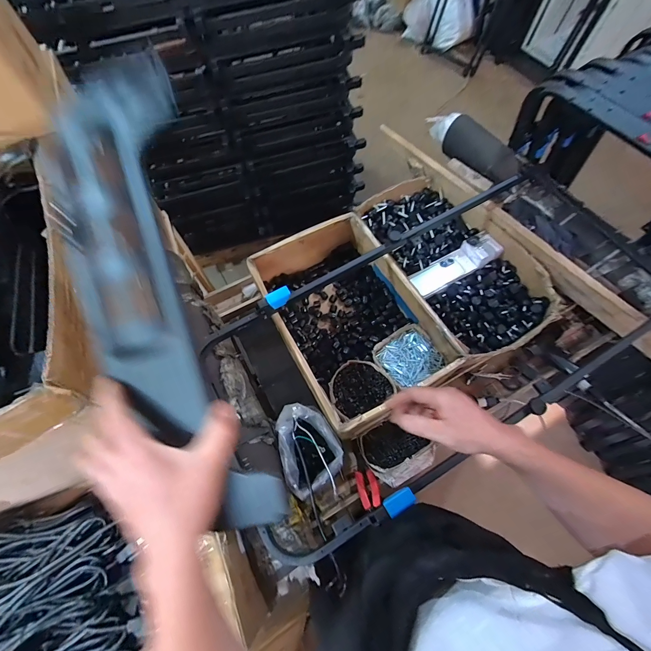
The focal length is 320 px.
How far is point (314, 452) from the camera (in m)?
0.679
